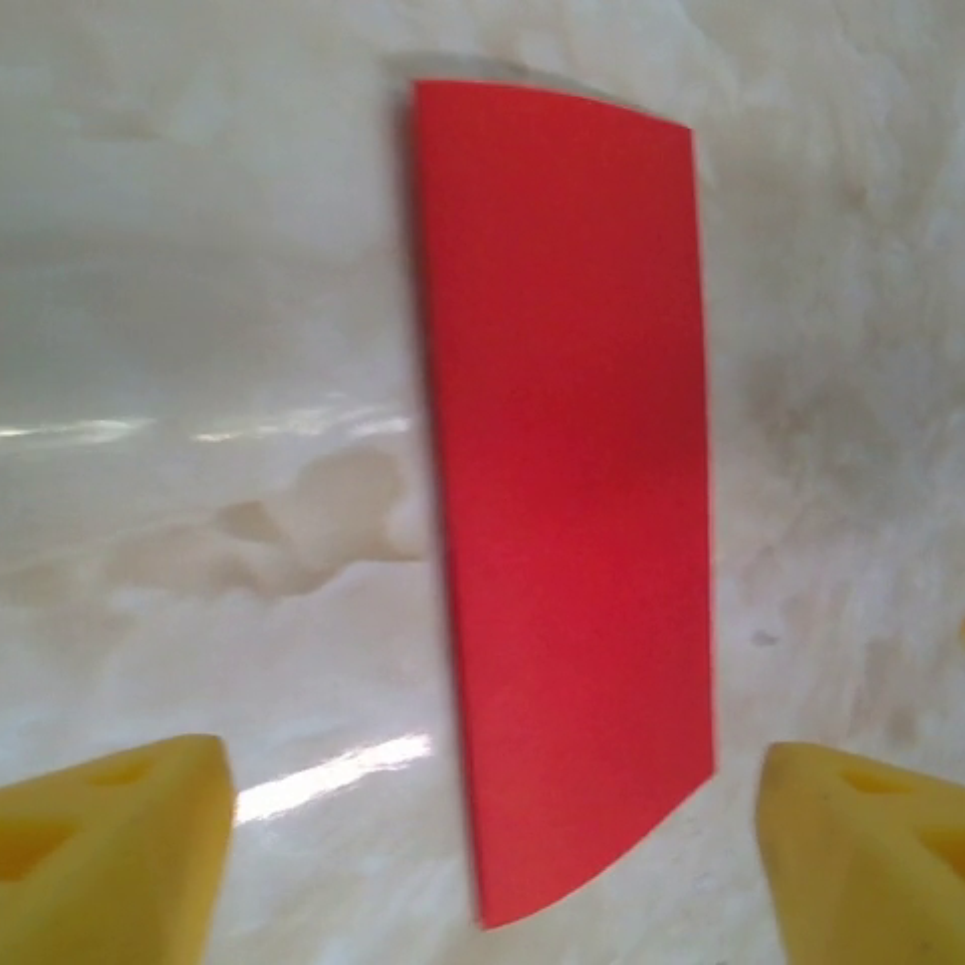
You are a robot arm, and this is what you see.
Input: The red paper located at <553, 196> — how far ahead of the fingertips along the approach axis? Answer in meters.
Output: 0.13 meters more.
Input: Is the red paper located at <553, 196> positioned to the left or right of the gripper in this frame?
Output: Right.
